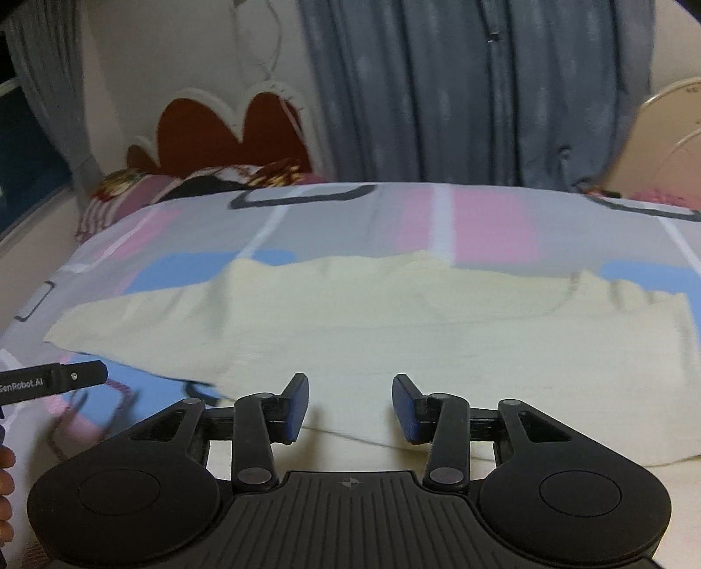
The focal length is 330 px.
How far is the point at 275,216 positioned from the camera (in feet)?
1.45

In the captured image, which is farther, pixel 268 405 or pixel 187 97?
pixel 187 97

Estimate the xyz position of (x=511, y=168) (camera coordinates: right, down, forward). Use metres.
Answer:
(0.609, -0.509, 1.048)

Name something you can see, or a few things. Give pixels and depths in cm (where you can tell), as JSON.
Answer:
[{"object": "red headboard", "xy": [218, 127], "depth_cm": 133.1}, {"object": "garment", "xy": [394, 324], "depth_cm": 24.9}, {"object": "pale fan", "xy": [675, 135]}, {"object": "bed sheet", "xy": [495, 218], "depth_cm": 34.2}]

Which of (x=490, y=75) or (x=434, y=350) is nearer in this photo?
(x=434, y=350)

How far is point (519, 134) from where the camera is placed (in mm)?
936

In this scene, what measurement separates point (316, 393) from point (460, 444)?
156mm

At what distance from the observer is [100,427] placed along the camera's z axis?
0.22 metres

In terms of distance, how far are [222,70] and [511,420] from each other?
5.577ft

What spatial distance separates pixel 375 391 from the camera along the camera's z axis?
0.682ft

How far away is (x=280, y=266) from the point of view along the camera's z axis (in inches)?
13.02

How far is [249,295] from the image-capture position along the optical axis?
296 millimetres

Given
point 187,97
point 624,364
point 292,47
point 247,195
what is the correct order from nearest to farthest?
point 624,364
point 247,195
point 292,47
point 187,97

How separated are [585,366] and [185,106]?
6.082ft

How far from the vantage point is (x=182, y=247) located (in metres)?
0.43

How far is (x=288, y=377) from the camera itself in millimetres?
226

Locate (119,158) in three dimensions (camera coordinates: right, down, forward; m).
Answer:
(-1.533, -0.960, 1.601)

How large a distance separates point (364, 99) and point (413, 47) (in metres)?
0.28
